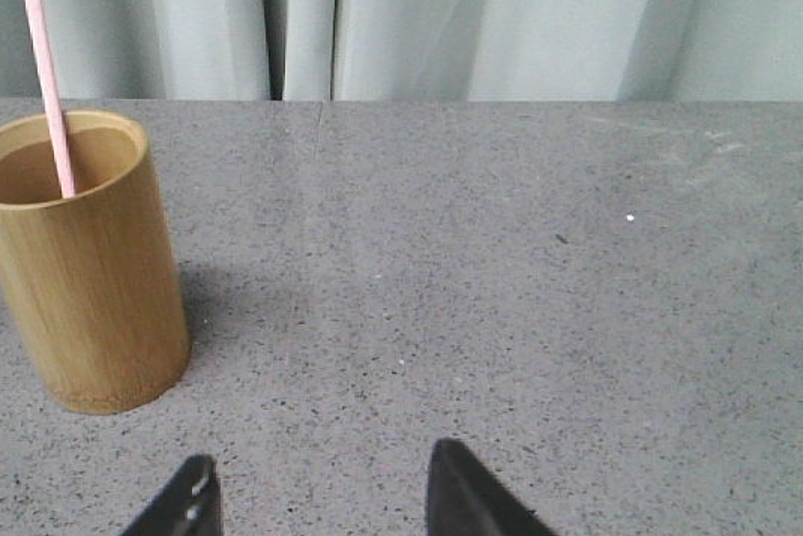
Q1. So how far away from us is the pale pink chopstick in this picture?
A1. 33.9cm.

Q2. Would you mind estimating how wide the tan bamboo holder is?
A2. 7.7cm.

Q3. How long is the tan bamboo holder at its longest point?
A3. 14.7cm.

Q4. Estimate depth: the tan bamboo holder.
A4. 30.7cm.

